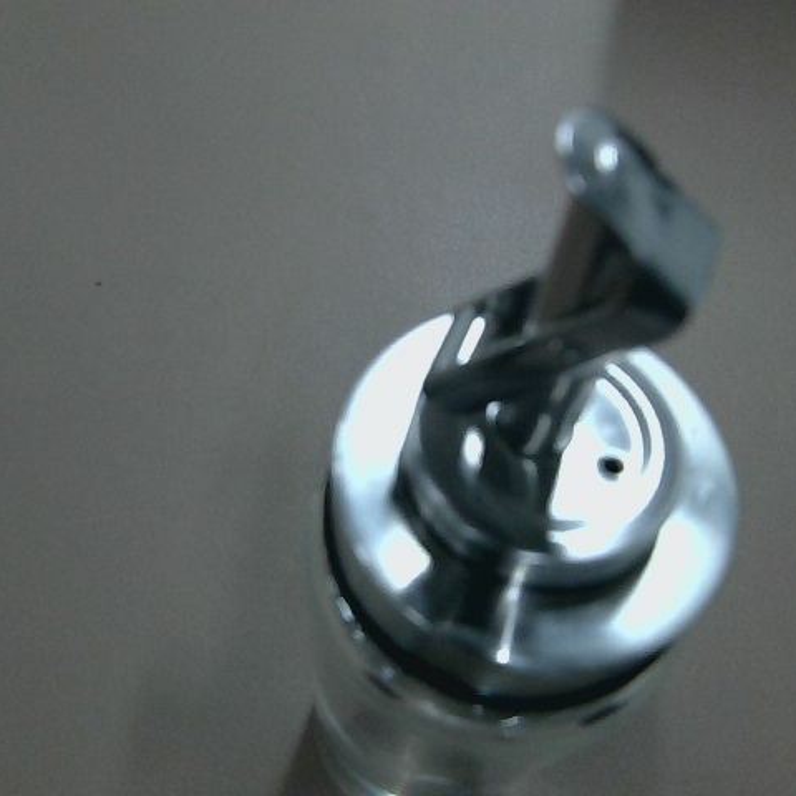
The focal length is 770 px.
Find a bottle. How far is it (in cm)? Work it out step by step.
Pixel: (528, 534)
Edges: (368, 368), (690, 621)
Apparent span = √((690 − 368)² + (621 − 368)²) = 410 px
Actual span ≈ 5.0 cm
Depth = focal length × actual span / apparent span = 770 × 5.0 / 410 = 9.4 cm
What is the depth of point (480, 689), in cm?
9.3
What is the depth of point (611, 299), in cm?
6.4
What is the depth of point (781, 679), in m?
0.246
